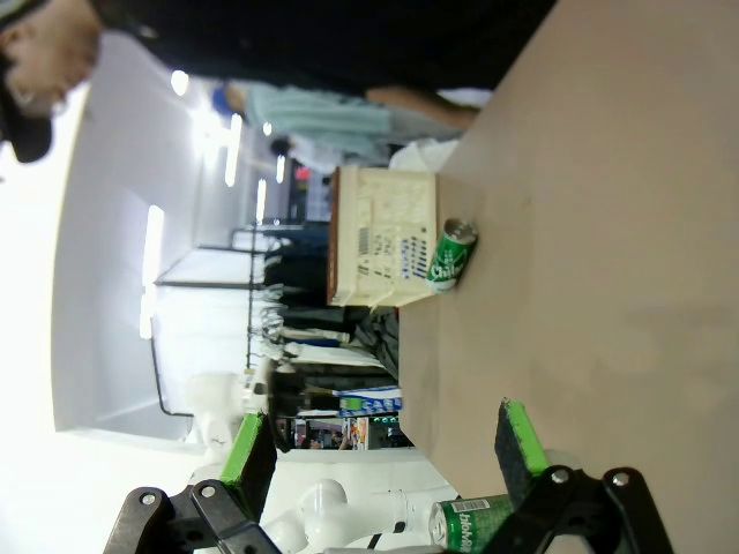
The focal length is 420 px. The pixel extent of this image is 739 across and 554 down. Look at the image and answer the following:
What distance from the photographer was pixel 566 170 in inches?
14.82

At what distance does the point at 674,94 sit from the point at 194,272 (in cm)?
254.5

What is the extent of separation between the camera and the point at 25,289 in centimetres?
172.6

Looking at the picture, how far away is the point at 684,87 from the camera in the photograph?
0.210 meters

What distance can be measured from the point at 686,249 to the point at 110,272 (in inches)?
117.74

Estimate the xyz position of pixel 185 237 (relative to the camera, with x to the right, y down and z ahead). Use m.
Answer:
(-1.694, -0.434, 3.573)

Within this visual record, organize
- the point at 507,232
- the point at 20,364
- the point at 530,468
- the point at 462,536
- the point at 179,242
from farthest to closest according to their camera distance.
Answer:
1. the point at 179,242
2. the point at 20,364
3. the point at 507,232
4. the point at 462,536
5. the point at 530,468

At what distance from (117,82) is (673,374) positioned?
10.775 ft

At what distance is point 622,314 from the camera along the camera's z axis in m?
0.292

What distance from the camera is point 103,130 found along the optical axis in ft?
7.533

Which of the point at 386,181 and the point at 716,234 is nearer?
the point at 716,234

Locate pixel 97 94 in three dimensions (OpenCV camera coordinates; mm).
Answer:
(-1799, -1254, 2166)

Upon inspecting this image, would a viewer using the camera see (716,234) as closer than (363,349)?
Yes

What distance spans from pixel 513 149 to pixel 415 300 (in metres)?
0.519

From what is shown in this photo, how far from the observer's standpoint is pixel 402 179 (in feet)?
2.670

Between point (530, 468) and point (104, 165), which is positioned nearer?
point (530, 468)

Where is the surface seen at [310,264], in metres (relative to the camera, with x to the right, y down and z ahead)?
(-0.294, -0.095, 2.004)

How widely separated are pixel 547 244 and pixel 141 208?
124.40 inches

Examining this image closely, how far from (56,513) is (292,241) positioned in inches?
75.02

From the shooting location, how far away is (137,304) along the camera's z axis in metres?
2.784

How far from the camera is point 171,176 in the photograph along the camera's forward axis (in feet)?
10.836

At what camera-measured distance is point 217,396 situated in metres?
0.767

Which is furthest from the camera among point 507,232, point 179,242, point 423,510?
point 179,242
